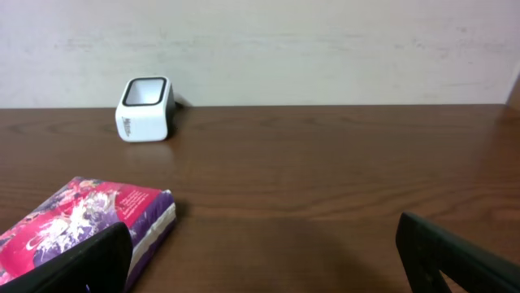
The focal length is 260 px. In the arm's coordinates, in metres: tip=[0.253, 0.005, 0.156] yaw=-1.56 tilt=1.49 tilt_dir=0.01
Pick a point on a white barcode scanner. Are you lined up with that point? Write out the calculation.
White barcode scanner: at (145, 109)
Spot straight below the gripper: below the image
Error right in the image: about -0.199 m
Error up in the image: about 0.362 m
Image right, in the arm's axes = (cos(yaw), sin(yaw)) = (cos(-1.56), sin(-1.56)) = (0.011, -1.000)
Image up, in the arm's axes = (-sin(yaw), cos(yaw)) = (1.000, 0.011)
Move = error right * image right + error up * image up = -0.199 * (0.011, -1.000) + 0.362 * (1.000, 0.011) = (0.360, 0.203) m
Goal = tip + move = (0.253, 0.005) + (0.360, 0.203) = (0.613, 0.208) m
Length of the move = sqrt(0.360^2 + 0.203^2) = 0.413 m
Lined up (within 0.02 m)? 0.413 >= 0.02, so no
